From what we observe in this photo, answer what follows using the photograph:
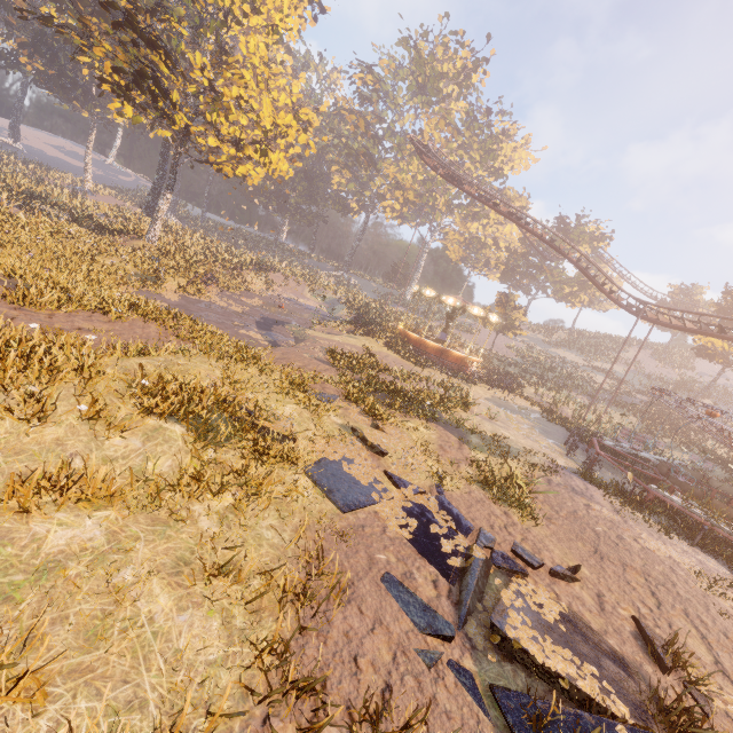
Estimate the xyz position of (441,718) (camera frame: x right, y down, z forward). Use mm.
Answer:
(792, 3718, 3869)

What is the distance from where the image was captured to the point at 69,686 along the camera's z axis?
301 centimetres

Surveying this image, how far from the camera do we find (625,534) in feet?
31.8

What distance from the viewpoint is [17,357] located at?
5.84m

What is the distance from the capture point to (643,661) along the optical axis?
5.84 metres

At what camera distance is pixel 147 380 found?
23.2 feet

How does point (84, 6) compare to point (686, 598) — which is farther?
point (84, 6)

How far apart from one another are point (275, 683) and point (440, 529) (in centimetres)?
405

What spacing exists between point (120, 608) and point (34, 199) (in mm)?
36414

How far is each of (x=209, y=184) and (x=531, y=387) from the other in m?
64.6

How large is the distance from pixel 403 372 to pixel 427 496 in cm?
1093

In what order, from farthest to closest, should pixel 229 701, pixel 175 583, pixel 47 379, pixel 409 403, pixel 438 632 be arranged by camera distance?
pixel 409 403 > pixel 47 379 > pixel 438 632 > pixel 175 583 > pixel 229 701

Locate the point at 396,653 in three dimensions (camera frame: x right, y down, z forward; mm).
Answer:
(363, 3431, 4383)

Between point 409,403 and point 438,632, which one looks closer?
point 438,632

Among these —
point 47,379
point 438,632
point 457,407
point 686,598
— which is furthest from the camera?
point 457,407

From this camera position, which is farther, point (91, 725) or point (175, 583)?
point (175, 583)

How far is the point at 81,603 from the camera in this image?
3.63 meters

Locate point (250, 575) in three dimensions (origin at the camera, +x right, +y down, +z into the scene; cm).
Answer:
(-147, 265, 464)

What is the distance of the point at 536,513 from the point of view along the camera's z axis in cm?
964

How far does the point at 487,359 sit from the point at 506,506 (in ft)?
106

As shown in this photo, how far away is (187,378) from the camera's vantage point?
8133mm

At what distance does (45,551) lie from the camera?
13.0 feet

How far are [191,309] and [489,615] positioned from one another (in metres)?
17.1
